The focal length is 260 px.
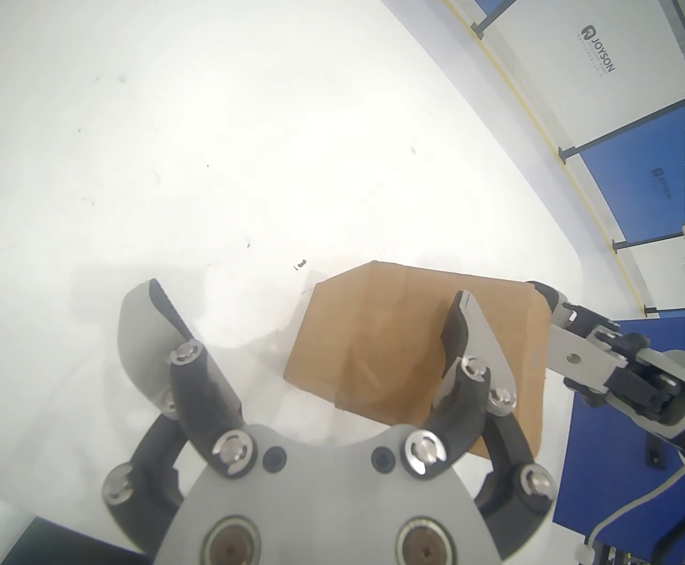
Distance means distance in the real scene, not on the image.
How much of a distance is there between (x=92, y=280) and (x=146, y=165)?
8.2 cm

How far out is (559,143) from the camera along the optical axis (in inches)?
93.85

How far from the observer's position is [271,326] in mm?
190

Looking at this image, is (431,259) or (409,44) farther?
(409,44)

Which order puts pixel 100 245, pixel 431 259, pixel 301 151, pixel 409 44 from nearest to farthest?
pixel 100 245 < pixel 301 151 < pixel 431 259 < pixel 409 44

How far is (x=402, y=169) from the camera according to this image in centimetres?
28.8

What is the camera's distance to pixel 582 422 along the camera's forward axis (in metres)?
0.392

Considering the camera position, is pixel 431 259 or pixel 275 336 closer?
pixel 275 336

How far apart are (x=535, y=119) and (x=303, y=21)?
9.977 feet

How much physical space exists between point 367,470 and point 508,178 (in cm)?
49.5

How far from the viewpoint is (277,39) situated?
0.771 feet

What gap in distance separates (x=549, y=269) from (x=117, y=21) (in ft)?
2.049

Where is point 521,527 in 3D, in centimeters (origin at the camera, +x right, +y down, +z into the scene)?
(4.5, 5.8, 5.5)

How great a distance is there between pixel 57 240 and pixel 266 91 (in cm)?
19.4

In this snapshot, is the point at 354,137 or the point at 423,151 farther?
the point at 423,151

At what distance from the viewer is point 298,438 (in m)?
0.187

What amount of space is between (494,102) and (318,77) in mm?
2426

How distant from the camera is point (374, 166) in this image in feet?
0.880

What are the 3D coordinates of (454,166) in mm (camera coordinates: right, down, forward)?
(164, -156, 340)

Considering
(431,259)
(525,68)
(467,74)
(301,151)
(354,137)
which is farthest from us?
(525,68)

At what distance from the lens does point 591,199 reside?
101.98 inches

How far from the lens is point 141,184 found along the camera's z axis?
16.3 cm

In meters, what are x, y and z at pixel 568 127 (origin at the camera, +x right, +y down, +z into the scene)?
(2.220, -1.466, 2.239)
